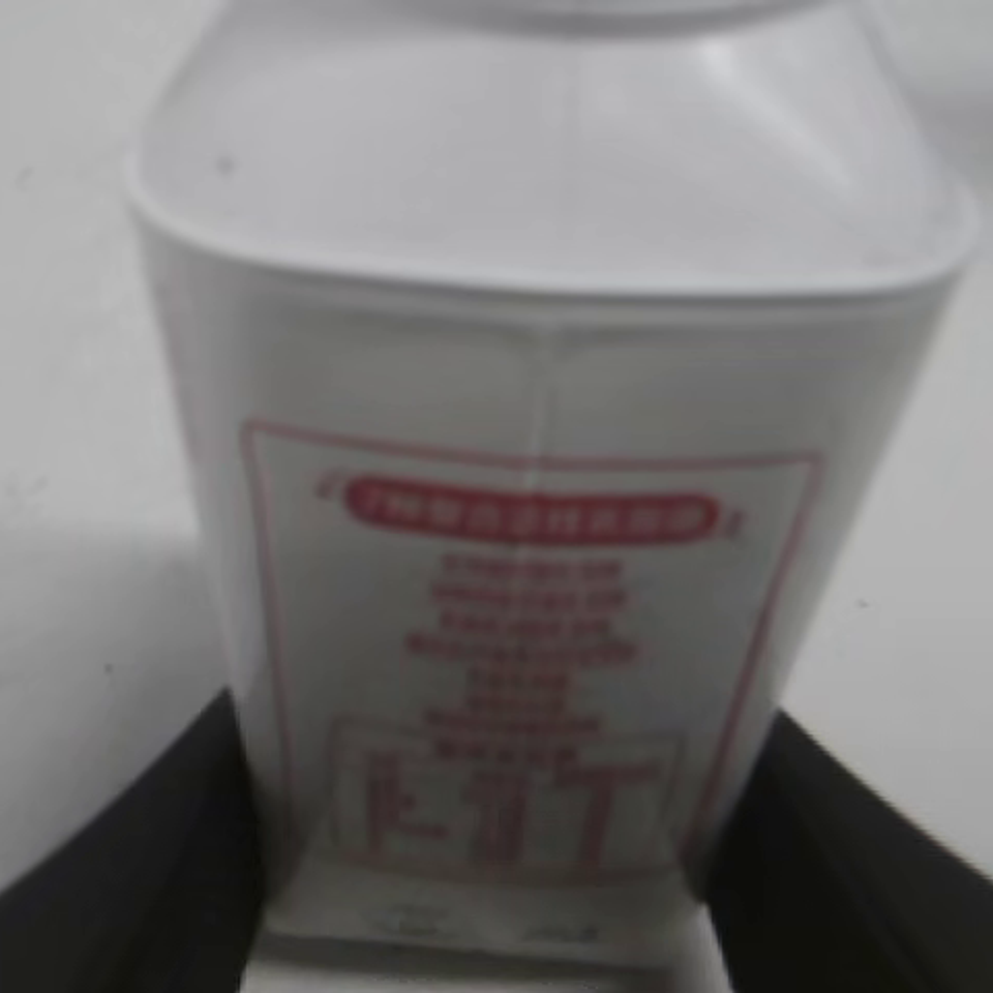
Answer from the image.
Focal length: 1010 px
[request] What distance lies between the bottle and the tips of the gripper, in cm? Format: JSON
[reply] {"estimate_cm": 4.5}
